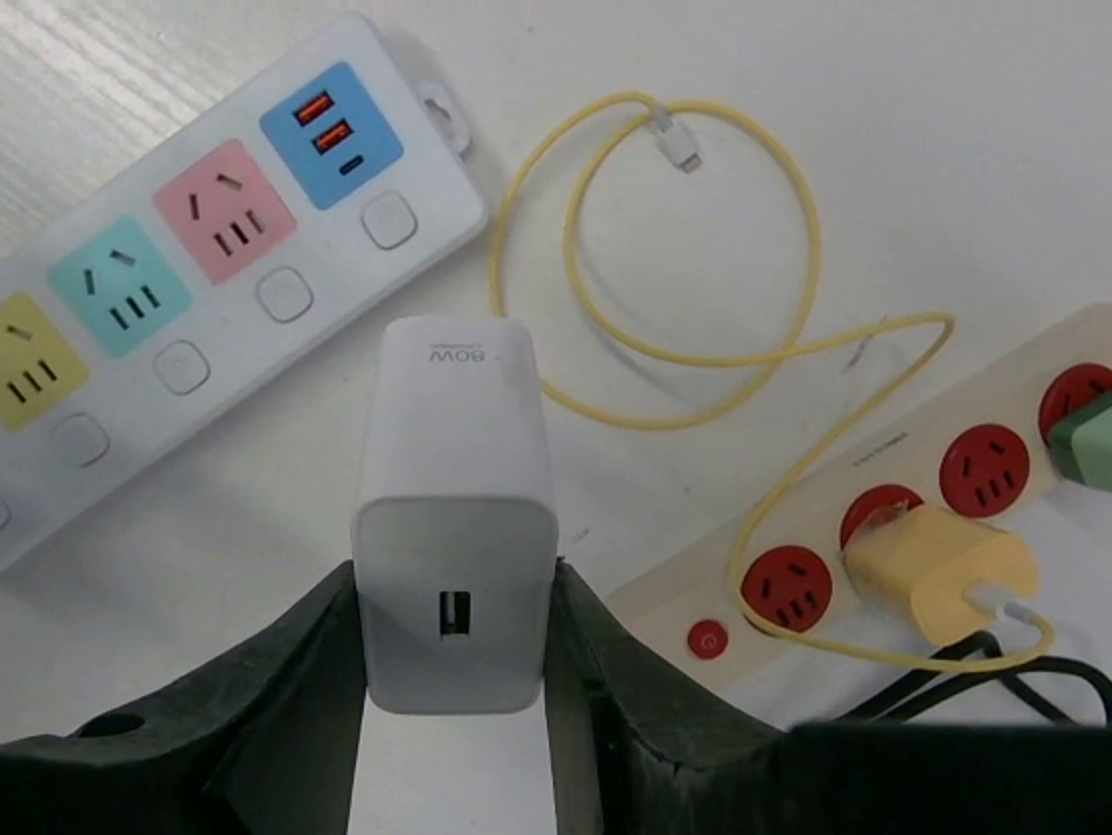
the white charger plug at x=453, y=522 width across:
30 mm
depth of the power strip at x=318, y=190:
253 mm
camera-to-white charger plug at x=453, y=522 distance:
120 mm
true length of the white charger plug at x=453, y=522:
75 mm
